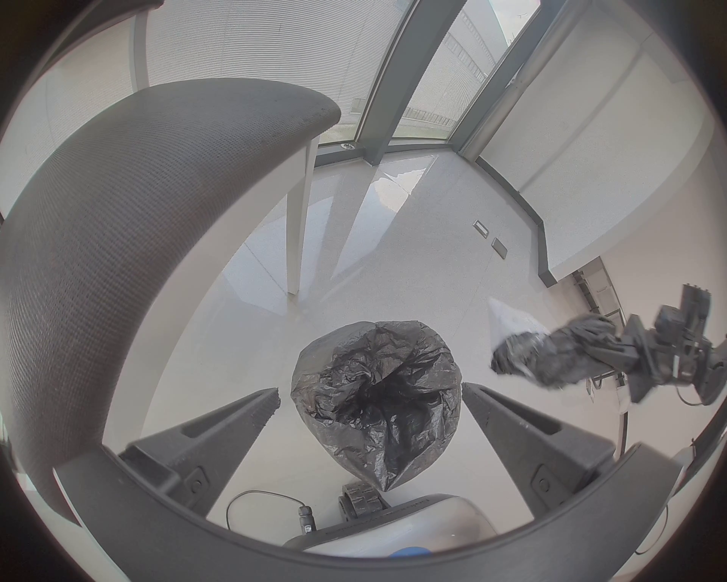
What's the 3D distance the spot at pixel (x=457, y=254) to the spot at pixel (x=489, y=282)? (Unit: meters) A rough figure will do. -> 0.22 meters
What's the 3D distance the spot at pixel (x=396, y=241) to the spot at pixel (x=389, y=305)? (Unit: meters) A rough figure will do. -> 0.27 meters
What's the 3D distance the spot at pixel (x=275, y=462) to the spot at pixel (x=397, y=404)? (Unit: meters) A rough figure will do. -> 0.31 meters
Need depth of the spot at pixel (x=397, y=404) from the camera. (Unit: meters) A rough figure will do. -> 0.30 meters
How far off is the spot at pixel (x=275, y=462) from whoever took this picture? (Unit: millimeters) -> 320 millimeters
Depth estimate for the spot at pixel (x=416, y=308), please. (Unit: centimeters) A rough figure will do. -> 63 centimeters
